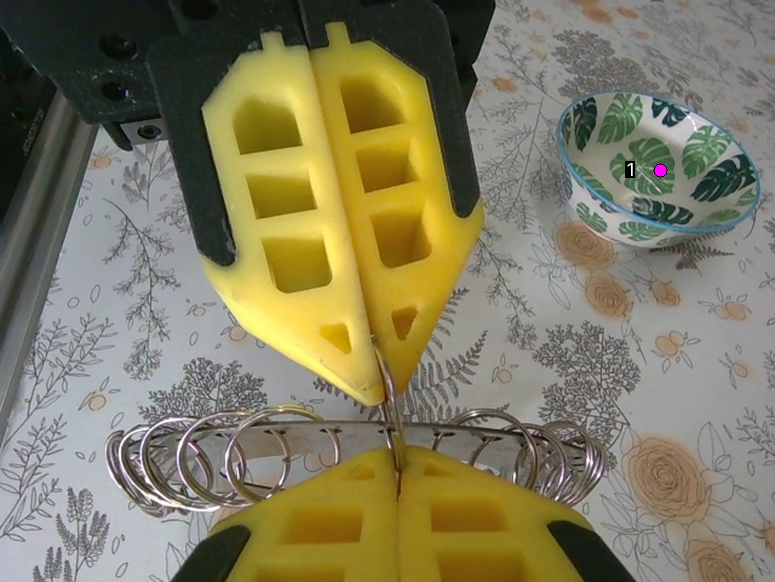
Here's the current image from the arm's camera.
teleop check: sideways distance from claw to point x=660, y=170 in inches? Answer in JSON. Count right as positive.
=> {"right_in": 7.4}
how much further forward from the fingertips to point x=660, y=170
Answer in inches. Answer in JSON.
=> {"estimate_in": 10.3}
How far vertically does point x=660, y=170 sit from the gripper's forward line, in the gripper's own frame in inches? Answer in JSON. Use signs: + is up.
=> {"up_in": 0.4}
